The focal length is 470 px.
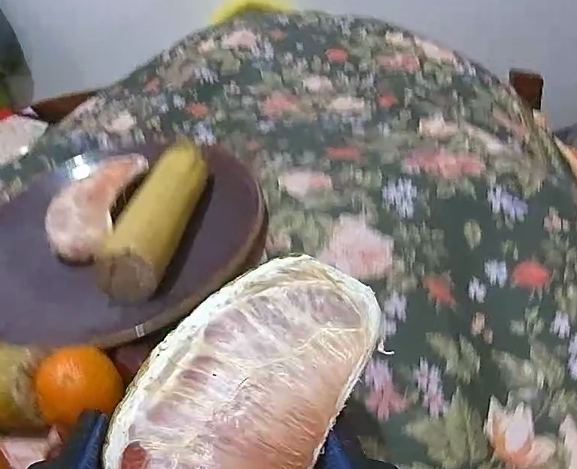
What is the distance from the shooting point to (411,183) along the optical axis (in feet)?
0.958

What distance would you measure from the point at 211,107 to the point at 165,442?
0.446 meters

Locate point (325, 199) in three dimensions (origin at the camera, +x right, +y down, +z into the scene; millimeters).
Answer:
(22, -21, 280)

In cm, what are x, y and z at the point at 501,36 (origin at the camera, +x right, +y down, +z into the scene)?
(70.3, -65.4, 130.9)

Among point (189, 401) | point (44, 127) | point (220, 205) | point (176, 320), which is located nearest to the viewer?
point (189, 401)

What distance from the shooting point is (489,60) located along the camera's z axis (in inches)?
53.83

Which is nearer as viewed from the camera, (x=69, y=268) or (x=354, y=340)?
(x=354, y=340)

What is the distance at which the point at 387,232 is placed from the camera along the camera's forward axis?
0.257m

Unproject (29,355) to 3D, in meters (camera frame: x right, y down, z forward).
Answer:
(-0.108, 0.049, 0.169)

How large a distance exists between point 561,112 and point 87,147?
1.573 m

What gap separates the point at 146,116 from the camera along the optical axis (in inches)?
19.43

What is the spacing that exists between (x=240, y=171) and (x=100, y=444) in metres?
0.216

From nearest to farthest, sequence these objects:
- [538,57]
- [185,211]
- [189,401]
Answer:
1. [189,401]
2. [185,211]
3. [538,57]

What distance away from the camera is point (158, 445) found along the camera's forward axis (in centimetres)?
9.1

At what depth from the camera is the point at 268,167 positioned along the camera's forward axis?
0.322m

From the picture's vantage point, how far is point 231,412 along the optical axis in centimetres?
9.8

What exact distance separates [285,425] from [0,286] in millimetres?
220

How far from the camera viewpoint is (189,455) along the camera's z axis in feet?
0.298

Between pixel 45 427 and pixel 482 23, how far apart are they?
1550 millimetres

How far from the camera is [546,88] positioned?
4.528 ft

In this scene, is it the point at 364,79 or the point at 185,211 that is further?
the point at 364,79

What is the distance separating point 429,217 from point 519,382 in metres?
0.112

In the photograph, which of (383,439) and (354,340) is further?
(383,439)
